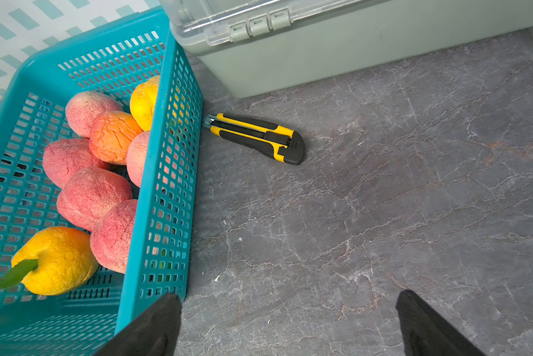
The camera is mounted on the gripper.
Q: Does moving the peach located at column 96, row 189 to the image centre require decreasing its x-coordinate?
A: No
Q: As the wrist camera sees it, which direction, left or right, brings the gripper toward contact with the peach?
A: Left
